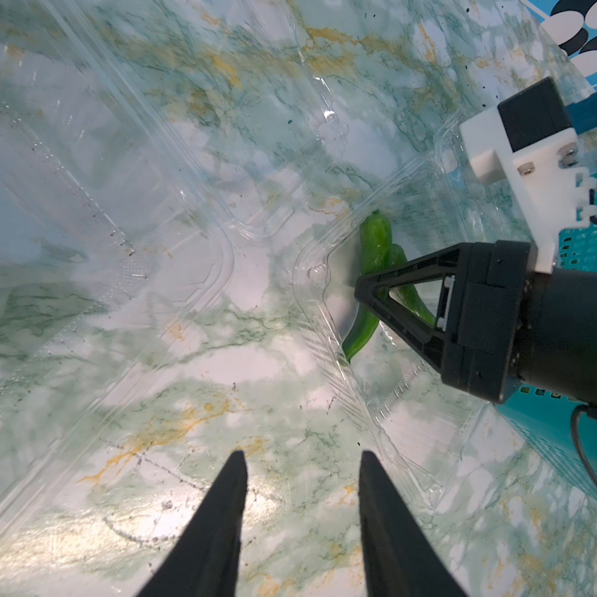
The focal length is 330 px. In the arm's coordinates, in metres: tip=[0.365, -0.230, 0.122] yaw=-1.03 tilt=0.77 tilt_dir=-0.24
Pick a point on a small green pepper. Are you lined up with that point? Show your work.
Small green pepper: pixel (374, 229)
Spot straight below the gripper: (187, 388)
Error right in the image ≈ 0.126 m
Error up in the image ≈ 0.092 m
Image right, in the arm's axes = (cos(yaw), sin(yaw)) = (cos(-1.03), sin(-1.03)) = (0.515, -0.857)
Image up, in the arm's axes = (-sin(yaw), cos(yaw)) = (0.857, 0.515)
Move = error right · image right + error up · image up = 0.126 · (0.515, -0.857) + 0.092 · (0.857, 0.515) = (0.144, -0.061) m
New position = tip + move = (0.365, -0.230) + (0.144, -0.061) = (0.509, -0.291) m
Length of the move = √(0.144² + (-0.061)²) = 0.156 m
Lined up (within 0.02 m)? 0.156 ≥ 0.02, so no
